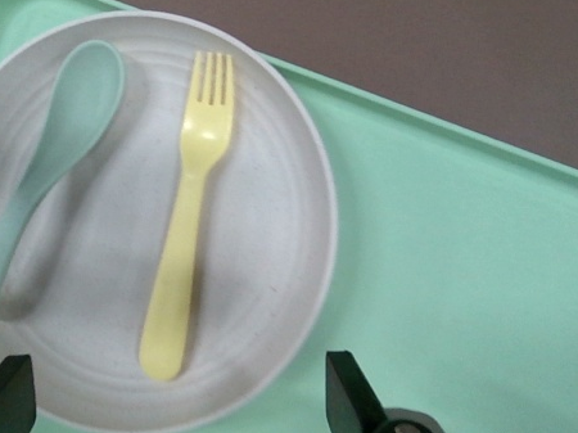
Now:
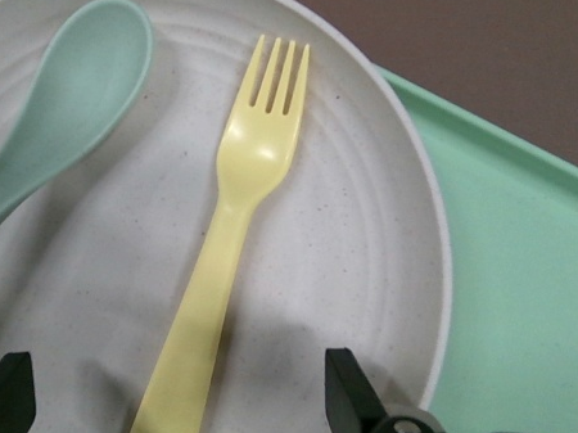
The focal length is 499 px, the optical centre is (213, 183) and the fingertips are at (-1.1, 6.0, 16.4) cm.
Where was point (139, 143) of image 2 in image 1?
[126, 137]
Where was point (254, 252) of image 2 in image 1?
[213, 203]
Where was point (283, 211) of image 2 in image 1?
[230, 172]
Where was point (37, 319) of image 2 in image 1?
[73, 266]
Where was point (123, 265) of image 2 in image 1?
[126, 223]
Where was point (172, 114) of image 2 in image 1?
[147, 114]
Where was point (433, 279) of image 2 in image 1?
[326, 208]
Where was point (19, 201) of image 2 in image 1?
[50, 187]
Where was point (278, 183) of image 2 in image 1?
[222, 154]
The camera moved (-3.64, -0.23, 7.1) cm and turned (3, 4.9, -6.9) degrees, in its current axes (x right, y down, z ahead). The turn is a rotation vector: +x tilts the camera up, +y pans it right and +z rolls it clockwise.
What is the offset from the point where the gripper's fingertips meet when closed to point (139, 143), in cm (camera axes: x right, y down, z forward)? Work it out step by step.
In image 1: (126, 137)
Lens distortion: small
Corrected for the turn = (126, 137) rotated by (-3, -4.9, 6.9) degrees = (87, 150)
Parallax in x = 87 − 139 = -52 px
Pixels from centre = 87 − 213 = -126 px
Depth = (focal length × move right − pixels from centre × move ahead) ÷ parallax = (499 × (-3.64) − (-126) × 7.1) ÷ (-52) = (-1816.36 − (-894.6)) ÷ (-52) = -921.76 ÷ (-52) = 17.7 cm
Right of the camera = (x − centre x) × depth ÷ focal length = (139 − 213) × 17.7 ÷ 499 = -2.6 cm
Down from the camera = (y − centre y) × depth ÷ focal length = (143 − 183) × 17.7 ÷ 499 = -1.4 cm
Offset = (right, down, depth) − fingertips = (-2.6, -1.4, 17.7) − (-1.1, 6.0, 16.4) = (-1.5, -7.4, 1.3) cm
Is that point where the fingertips would close? no
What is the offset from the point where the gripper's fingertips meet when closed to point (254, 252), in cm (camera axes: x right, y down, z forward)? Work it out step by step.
In image 1: (213, 203)
Lens distortion: small
Corrected for the turn = (213, 203) rotated by (-3, -4.9, 6.9) degrees = (166, 227)
Parallax in x = 166 − 254 = -88 px
Pixels from centre = 166 − 213 = -47 px
Depth = (focal length × move right − pixels from centre × move ahead) ÷ parallax = (499 × (-3.64) − (-47) × 7.1) ÷ (-88) = (-1816.36 − (-333.7)) ÷ (-88) = -1482.66 ÷ (-88) = 16.8 cm
Right of the camera = (x − centre x) × depth ÷ focal length = (254 − 213) × 16.8 ÷ 499 = 1.4 cm
Down from the camera = (y − centre y) × depth ÷ focal length = (252 − 183) × 16.8 ÷ 499 = 2.3 cm
Offset = (right, down, depth) − fingertips = (1.4, 2.3, 16.8) − (-1.1, 6.0, 16.4) = (2.5, -3.7, 0.4) cm
Is that point where the fingertips would close? no
